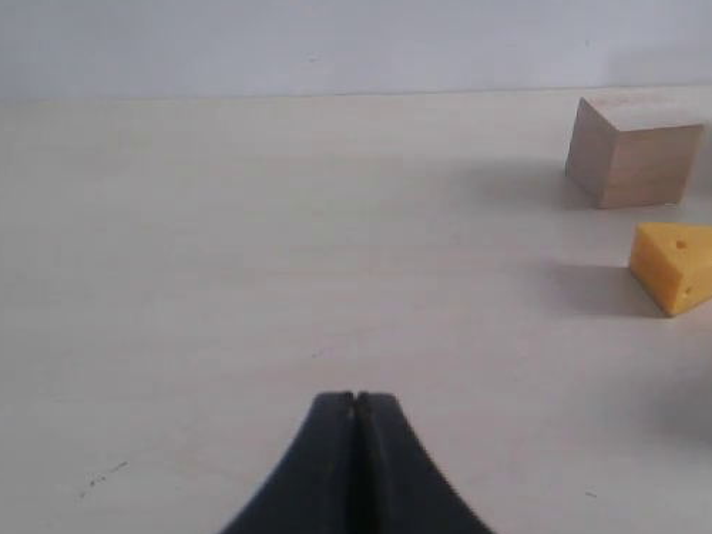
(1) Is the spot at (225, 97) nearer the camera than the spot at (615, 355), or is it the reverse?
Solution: the spot at (615, 355)
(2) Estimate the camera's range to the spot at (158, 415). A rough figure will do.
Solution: 35 cm
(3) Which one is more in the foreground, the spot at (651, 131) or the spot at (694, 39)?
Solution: the spot at (651, 131)
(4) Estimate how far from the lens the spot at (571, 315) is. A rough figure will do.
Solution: 39 cm
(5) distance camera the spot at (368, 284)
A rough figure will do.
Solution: 43 cm
